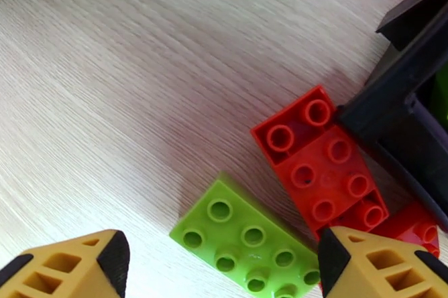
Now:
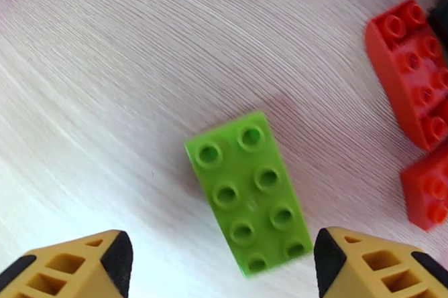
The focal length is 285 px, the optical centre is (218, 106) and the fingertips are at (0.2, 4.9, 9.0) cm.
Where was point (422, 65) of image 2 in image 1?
[321, 175]
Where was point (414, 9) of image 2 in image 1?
[312, 107]
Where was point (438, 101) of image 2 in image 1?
[348, 208]
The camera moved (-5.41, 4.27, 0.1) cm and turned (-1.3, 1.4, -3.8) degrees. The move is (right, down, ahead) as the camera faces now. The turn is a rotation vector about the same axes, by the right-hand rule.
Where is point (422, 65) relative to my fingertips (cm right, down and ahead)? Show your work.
Match in image 1: (321, 175)
Lens distortion: too large to triangulate
Estimated depth: about 9.8 cm
Right of the camera: about 9.0 cm
Down from the camera: about -1.8 cm
From the fingertips = (right, down, depth) - fingertips = (9.0, -1.8, 9.8) - (0.2, 4.9, 9.0) = (8.8, -6.7, 0.8) cm
Between the fingers? no
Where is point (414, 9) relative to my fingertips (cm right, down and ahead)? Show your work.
Match in image 1: (312, 107)
Lens distortion: too large to triangulate
Estimated depth: about 9.6 cm
Right of the camera: about 8.7 cm
Down from the camera: about -4.3 cm
From the fingertips = (right, down, depth) - fingertips = (8.7, -4.3, 9.6) - (0.2, 4.9, 9.0) = (8.5, -9.2, 0.6) cm
Between the fingers? no
